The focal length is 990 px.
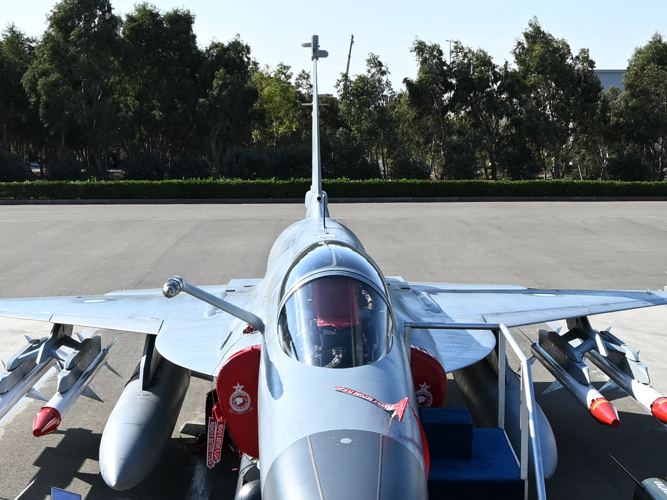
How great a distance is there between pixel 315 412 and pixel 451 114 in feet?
173

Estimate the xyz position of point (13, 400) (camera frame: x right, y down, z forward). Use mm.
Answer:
(-4045, 1914, 12520)

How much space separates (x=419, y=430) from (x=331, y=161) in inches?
2078

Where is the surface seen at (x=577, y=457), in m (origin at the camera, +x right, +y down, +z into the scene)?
(3.18, 2.71, 12.72)

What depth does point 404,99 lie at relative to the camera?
5956cm

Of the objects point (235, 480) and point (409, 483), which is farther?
point (235, 480)

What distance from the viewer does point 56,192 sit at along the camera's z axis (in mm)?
54434

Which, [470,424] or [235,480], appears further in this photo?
[235,480]

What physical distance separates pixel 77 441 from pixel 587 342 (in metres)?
7.38

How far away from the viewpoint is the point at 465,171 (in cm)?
5768

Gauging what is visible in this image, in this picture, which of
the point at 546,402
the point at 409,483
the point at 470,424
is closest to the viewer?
the point at 409,483

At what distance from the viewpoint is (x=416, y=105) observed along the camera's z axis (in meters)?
58.5

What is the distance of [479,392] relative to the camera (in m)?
13.5

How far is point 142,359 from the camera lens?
13349 mm

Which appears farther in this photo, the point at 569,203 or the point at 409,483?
the point at 569,203

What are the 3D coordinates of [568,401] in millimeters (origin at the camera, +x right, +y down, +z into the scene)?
(3690, 2379, 15363)

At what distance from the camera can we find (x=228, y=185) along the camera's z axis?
54.3 meters

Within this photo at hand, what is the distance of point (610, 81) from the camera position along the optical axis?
77.7m

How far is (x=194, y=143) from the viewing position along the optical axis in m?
67.3

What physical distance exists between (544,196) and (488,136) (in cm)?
683

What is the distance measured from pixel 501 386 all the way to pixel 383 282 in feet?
5.25

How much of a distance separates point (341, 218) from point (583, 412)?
2875 centimetres

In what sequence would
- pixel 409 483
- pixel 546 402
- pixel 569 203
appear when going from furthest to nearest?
1. pixel 569 203
2. pixel 546 402
3. pixel 409 483
